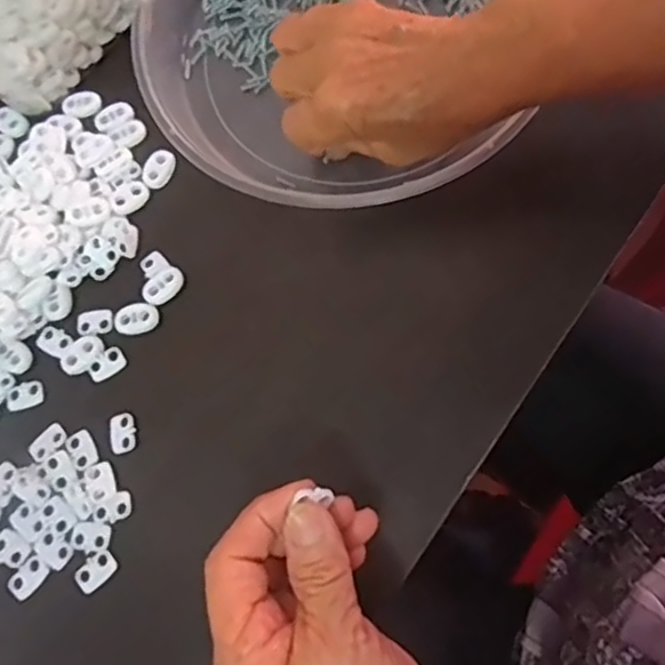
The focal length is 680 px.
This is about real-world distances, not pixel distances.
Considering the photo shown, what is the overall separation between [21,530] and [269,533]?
14.5cm

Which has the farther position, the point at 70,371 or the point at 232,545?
the point at 70,371

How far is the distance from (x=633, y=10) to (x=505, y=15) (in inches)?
2.04

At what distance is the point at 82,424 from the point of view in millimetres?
360

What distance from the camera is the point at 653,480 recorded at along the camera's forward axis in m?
0.421

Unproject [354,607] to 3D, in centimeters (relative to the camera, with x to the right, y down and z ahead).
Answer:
(1.0, 10.2, 26.5)

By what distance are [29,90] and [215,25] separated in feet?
0.367

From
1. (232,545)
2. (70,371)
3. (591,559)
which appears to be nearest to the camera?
(232,545)

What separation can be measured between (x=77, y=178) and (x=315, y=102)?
163 mm

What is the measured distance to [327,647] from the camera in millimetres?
252

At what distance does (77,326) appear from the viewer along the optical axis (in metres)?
0.372

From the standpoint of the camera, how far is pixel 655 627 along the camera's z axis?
0.311 metres

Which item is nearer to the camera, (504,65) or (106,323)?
(504,65)

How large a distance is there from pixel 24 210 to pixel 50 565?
0.594ft

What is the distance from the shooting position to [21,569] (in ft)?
1.139

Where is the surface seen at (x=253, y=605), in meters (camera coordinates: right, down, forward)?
(-0.028, 0.098, 0.263)

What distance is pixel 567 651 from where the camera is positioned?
371 mm

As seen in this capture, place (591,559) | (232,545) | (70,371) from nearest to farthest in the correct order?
(232,545) < (70,371) < (591,559)

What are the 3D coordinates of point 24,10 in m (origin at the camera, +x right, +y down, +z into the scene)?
(-0.165, -0.175, 0.369)

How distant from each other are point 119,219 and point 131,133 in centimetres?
5.5

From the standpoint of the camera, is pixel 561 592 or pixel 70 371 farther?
pixel 561 592

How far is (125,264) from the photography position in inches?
14.85

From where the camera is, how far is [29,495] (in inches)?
13.91
